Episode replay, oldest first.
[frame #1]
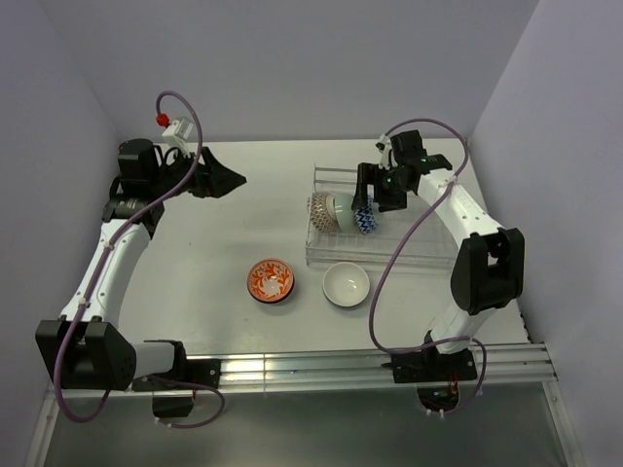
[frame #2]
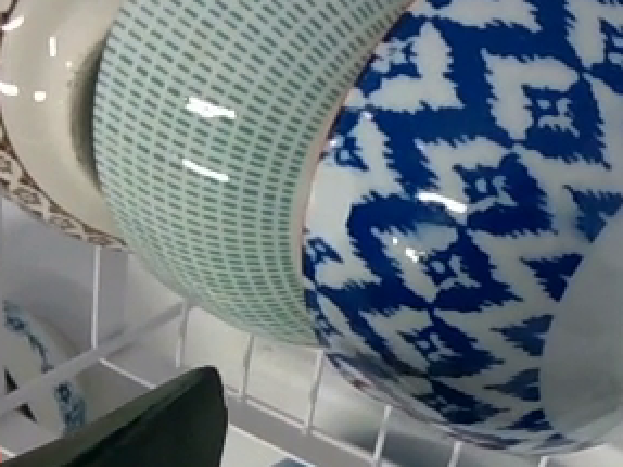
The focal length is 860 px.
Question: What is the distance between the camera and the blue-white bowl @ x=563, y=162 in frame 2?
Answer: Roughly 5.0 inches.

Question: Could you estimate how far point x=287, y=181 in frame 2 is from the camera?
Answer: Maybe 6.0 inches.

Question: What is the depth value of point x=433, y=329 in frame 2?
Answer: That's 5.5 inches.

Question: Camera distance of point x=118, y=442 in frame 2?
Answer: Looks like 4.5 inches.

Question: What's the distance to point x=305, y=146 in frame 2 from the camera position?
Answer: 5.9 inches, roughly.

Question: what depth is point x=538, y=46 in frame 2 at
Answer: Somewhere near 5.1 inches.

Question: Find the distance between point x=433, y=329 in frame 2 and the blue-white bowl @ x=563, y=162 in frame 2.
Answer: Looks like 1.4 inches.

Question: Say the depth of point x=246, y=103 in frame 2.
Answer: The depth is 6.0 inches.

